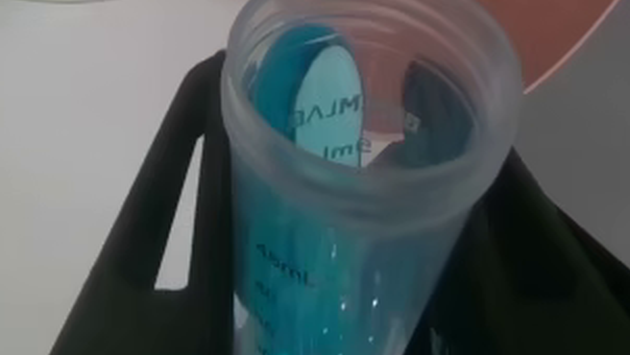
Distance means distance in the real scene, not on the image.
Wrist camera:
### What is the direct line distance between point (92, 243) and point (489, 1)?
19.6 centimetres.

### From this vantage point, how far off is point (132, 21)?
23.1 centimetres.

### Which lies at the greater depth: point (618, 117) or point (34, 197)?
Point (618, 117).

